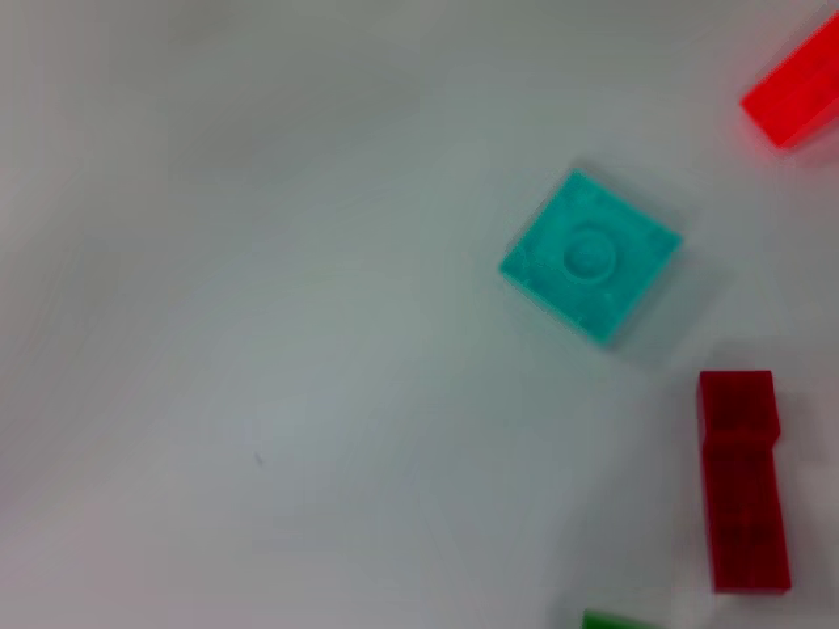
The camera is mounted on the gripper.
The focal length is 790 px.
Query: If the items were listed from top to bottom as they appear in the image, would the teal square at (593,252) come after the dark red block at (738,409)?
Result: No
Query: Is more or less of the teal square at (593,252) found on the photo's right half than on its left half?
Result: More
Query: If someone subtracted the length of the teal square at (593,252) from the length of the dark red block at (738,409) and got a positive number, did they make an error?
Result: Yes
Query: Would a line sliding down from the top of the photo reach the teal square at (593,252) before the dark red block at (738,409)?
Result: Yes
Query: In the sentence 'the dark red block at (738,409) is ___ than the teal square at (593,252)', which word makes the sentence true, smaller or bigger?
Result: Smaller
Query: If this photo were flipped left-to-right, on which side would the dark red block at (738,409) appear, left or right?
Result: Left
